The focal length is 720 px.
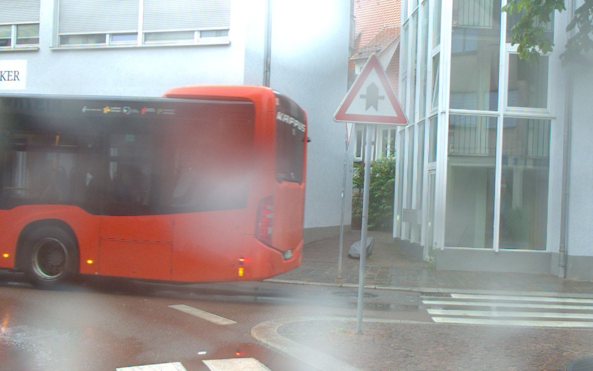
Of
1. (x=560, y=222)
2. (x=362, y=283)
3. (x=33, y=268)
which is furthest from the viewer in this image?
(x=560, y=222)

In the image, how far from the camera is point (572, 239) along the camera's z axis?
15343mm

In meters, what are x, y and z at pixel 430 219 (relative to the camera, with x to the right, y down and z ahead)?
(3.20, 0.77, 17.19)

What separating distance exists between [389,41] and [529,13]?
24.1 metres

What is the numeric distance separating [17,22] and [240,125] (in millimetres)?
10349

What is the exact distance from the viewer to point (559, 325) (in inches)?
364

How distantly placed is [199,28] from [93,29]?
110 inches

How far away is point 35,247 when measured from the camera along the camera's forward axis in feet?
35.9

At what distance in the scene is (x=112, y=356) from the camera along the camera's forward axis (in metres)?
10.5

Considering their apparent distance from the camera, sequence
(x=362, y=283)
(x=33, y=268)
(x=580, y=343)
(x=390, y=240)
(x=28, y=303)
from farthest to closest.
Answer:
(x=390, y=240) > (x=362, y=283) > (x=33, y=268) > (x=28, y=303) > (x=580, y=343)

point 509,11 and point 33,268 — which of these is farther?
point 33,268

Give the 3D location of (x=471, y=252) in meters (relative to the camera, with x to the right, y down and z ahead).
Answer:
(3.92, 1.43, 16.14)

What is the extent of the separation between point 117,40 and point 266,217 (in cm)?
875

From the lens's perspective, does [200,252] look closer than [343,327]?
No

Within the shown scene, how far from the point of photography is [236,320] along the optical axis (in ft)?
28.7

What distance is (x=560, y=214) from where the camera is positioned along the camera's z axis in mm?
16022

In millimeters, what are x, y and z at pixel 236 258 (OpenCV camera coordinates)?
(-857, 991, 10257)

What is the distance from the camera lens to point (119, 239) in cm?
1063

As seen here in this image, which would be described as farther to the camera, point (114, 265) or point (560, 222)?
point (560, 222)

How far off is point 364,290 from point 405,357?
589 cm

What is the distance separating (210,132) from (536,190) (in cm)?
1018

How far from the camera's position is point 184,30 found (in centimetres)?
1650

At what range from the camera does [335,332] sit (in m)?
7.96
